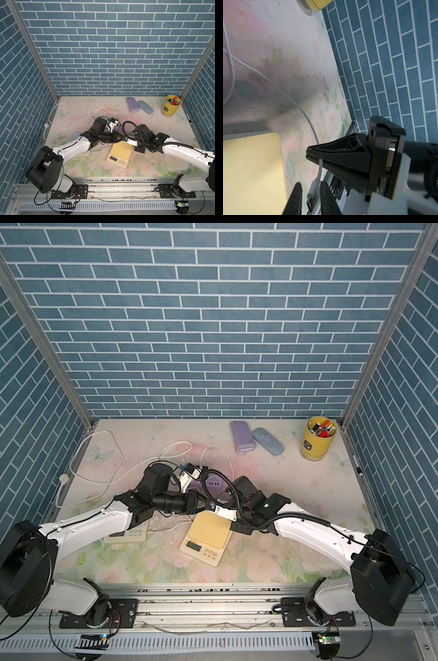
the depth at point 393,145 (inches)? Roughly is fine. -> approx. 5in
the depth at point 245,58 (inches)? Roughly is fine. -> approx. 8in
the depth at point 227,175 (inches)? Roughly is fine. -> approx. 5in
